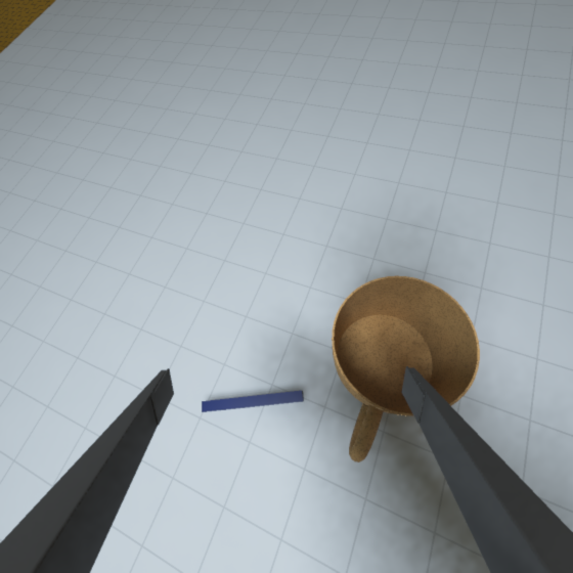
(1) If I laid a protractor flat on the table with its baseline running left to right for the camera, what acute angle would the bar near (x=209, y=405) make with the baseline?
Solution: 5 degrees
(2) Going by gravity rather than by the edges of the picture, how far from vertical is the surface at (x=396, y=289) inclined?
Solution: 1 degree
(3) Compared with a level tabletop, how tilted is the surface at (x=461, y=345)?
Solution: 89 degrees
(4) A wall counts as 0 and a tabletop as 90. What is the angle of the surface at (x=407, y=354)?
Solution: 90 degrees
